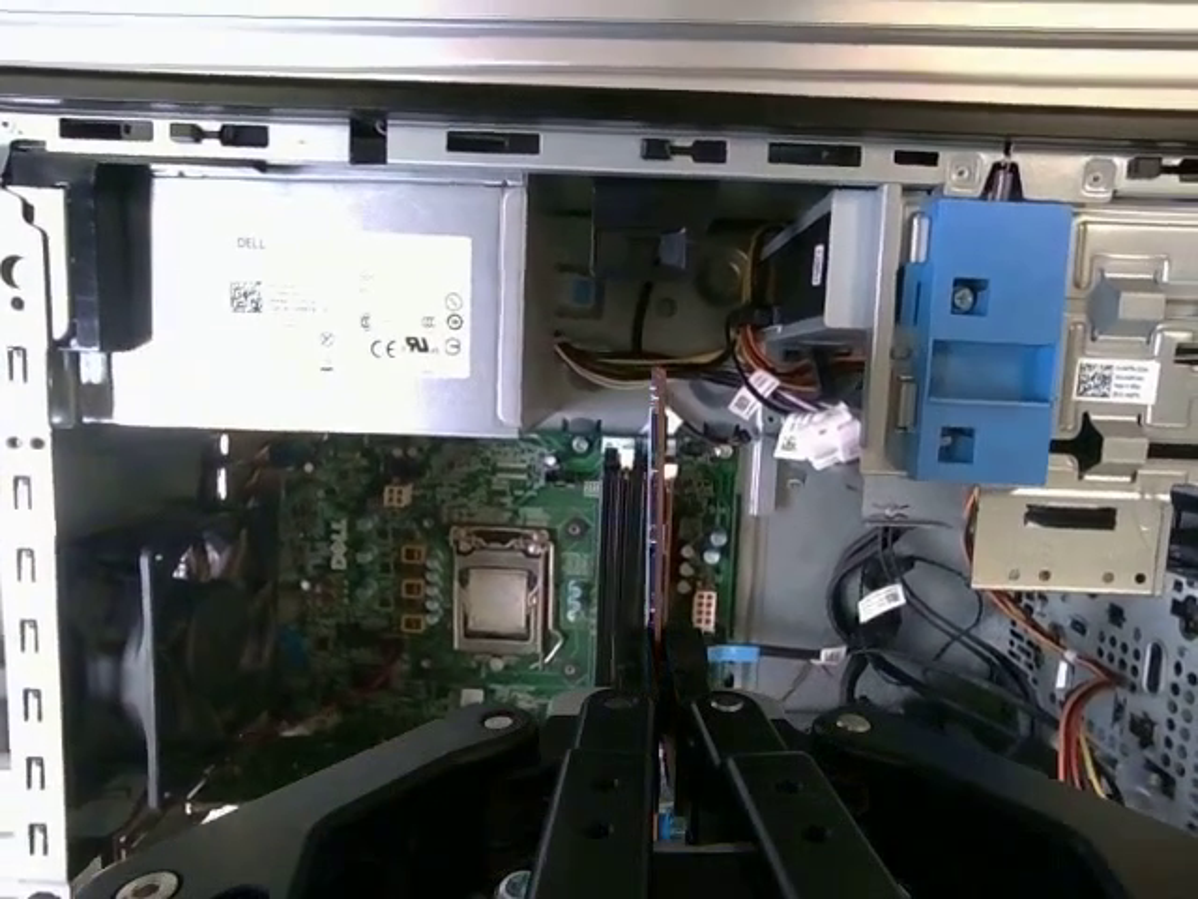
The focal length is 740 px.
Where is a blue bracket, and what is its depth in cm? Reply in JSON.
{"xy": [976, 338], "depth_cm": 21.3}
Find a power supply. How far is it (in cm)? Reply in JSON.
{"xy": [309, 298], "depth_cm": 22.7}
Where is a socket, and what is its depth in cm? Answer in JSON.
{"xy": [502, 596], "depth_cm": 37.9}
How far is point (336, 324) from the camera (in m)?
0.23
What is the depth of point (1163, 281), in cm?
21.8
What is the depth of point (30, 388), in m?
0.22
